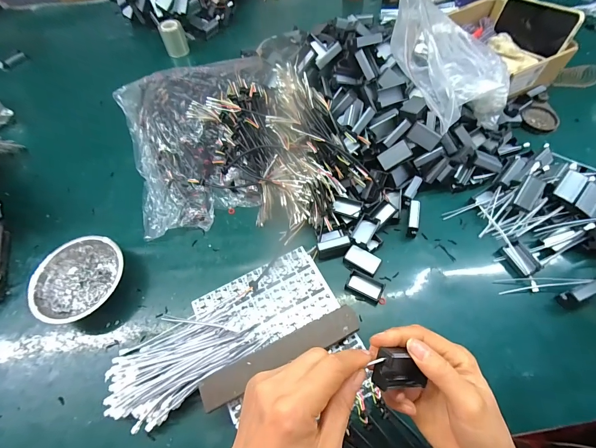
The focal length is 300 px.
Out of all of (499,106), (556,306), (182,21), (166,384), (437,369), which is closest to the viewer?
(437,369)

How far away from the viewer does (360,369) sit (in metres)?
0.23

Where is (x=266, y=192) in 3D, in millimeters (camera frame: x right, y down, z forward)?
(-51, -52, 492)

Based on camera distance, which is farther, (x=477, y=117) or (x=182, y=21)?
(x=182, y=21)

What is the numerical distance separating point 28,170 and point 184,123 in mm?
366

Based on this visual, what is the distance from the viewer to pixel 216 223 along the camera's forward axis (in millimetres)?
516

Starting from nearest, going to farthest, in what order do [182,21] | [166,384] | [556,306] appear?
1. [166,384]
2. [556,306]
3. [182,21]

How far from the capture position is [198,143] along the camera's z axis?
522mm

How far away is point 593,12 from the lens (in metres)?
0.76

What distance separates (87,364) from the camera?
0.41m

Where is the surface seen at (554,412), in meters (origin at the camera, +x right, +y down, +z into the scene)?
(0.310, 0.227, 0.361)

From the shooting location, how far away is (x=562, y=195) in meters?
0.45

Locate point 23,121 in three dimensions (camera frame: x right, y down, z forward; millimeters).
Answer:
(-591, -220, 643)

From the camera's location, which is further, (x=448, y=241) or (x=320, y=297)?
(x=448, y=241)

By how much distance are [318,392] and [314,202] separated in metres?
0.31

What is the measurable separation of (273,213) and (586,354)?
1.550 feet

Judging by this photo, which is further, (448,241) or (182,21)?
(182,21)

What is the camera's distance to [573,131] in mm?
957

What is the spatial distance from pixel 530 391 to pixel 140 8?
3.507ft

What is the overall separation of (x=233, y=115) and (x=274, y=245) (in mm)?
221

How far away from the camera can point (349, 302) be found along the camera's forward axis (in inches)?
17.23

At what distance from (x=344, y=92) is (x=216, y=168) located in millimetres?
259

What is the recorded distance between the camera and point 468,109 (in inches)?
20.08
